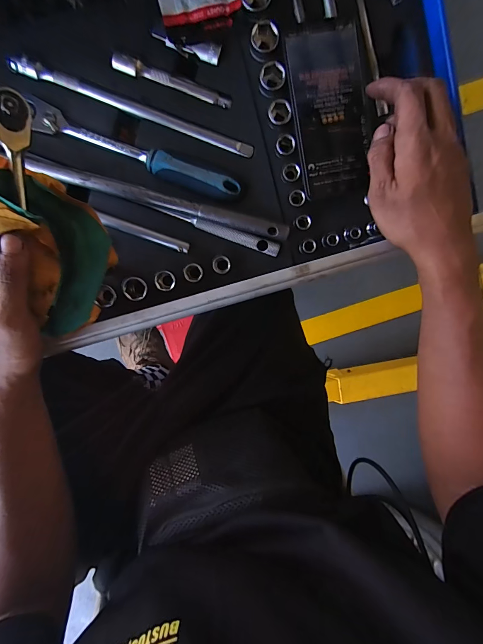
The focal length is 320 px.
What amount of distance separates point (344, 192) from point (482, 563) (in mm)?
345

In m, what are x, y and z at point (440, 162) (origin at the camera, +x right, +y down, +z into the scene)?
(0.165, -0.132, 0.261)

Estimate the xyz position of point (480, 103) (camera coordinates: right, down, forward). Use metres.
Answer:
(0.922, -0.842, 1.215)

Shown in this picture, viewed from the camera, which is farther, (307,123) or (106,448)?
(106,448)

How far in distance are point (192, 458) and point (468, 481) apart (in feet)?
0.94

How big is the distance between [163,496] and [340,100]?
46.5 cm

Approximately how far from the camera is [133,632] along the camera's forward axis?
0.23 meters

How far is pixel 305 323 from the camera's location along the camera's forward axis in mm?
1281

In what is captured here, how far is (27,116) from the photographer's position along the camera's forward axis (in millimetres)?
243

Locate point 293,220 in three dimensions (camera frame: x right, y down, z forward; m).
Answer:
(0.057, -0.110, 0.341)

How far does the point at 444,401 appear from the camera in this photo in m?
0.31

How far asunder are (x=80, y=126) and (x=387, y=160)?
309 mm

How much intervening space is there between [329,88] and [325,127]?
37mm

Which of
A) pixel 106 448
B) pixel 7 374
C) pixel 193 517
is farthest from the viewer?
pixel 106 448

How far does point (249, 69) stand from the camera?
1.067 feet

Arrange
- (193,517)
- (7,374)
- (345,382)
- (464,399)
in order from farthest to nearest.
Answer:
(345,382), (193,517), (464,399), (7,374)

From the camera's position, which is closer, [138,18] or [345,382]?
[138,18]

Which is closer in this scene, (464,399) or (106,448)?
(464,399)

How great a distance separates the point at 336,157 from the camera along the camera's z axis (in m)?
0.33

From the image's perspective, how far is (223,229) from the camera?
13.45 inches

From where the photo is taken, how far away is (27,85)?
1.050 feet

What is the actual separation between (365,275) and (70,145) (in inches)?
45.02

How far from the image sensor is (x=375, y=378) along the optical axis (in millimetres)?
1122
